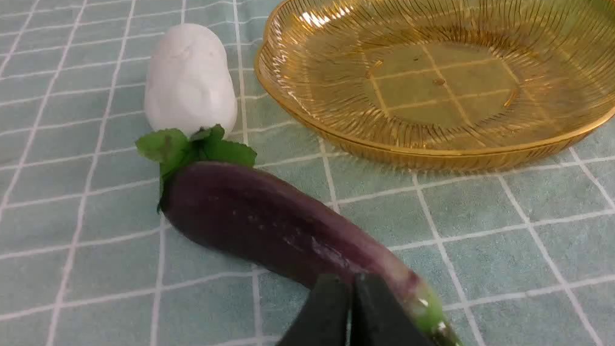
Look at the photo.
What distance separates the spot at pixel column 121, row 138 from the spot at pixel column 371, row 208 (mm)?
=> 175mm
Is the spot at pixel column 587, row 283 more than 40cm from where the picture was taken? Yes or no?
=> No
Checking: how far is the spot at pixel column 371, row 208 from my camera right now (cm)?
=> 29.8cm
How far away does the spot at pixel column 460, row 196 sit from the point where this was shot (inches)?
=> 11.7in
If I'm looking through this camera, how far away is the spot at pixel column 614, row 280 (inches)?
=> 9.8in
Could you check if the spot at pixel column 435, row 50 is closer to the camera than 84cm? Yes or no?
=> Yes
